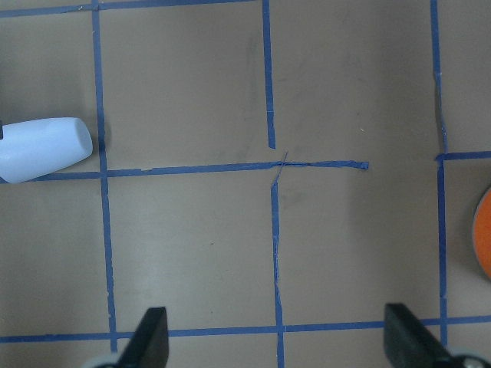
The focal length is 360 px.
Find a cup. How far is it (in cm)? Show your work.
Location: (43, 149)
Edges: (40, 119), (48, 173)
Size in pixels = sqrt((48 - 40)^2 + (173 - 119)^2) = 55 px
Real size ≈ 7.2 cm
Distance = focal length * real size / size in pixels = 360 * 7.2 / 55 = 47.1 cm
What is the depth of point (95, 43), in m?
0.497
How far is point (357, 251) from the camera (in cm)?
51.5
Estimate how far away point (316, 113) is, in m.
0.501
